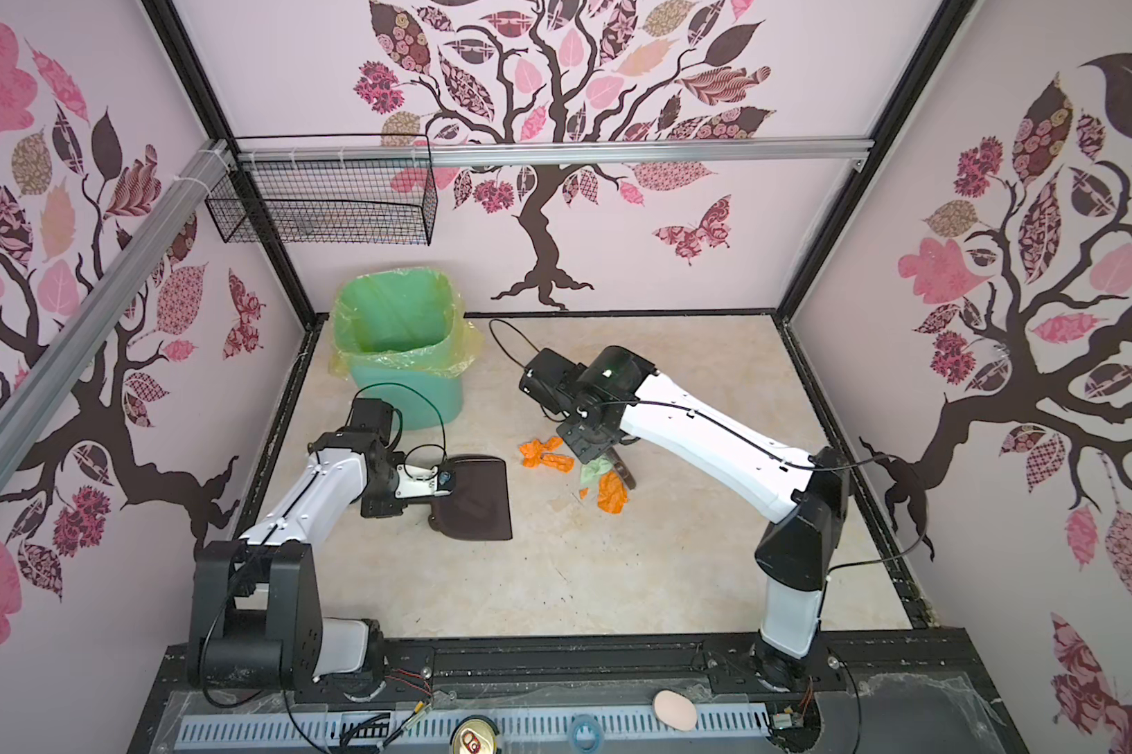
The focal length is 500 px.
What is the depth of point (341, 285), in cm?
92.3
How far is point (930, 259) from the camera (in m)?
0.835
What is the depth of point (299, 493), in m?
0.527
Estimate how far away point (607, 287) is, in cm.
122.5
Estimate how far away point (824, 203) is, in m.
1.070
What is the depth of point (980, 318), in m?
0.748
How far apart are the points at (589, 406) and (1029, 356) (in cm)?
63.0
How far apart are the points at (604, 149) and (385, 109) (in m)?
0.404
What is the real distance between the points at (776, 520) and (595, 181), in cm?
75.5
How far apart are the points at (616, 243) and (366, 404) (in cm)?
68.7
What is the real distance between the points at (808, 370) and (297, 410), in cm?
116.0
